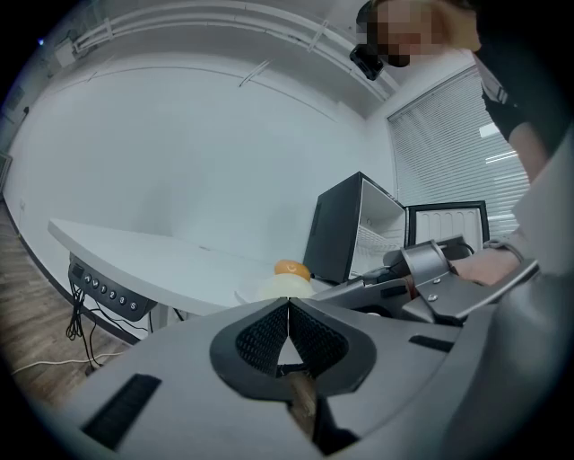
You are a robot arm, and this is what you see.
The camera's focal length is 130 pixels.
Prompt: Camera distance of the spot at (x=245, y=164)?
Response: 75.0 centimeters.

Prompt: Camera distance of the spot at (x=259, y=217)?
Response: 74.4 centimeters.

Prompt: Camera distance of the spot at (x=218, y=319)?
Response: 6.6 centimeters.

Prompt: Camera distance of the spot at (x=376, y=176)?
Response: 100.5 centimeters.

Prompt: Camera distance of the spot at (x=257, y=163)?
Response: 77.6 centimeters.

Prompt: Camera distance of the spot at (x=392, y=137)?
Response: 93.4 centimeters.

